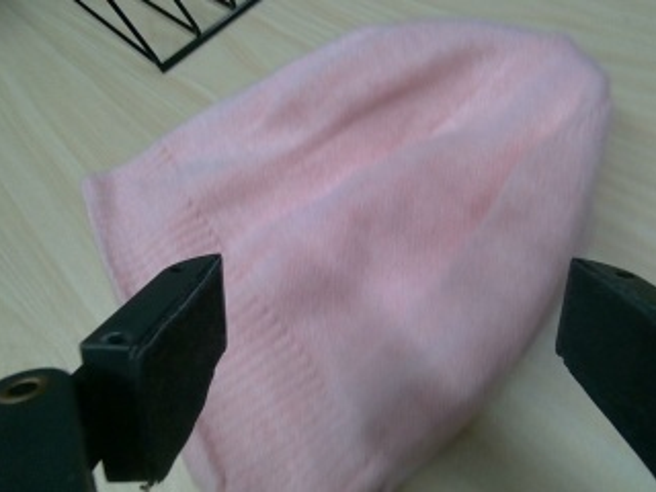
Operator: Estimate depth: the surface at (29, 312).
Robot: Around 221 millimetres.
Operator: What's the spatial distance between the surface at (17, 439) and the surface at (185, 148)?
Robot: Around 169 millimetres.
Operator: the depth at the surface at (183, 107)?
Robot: Around 265 millimetres.
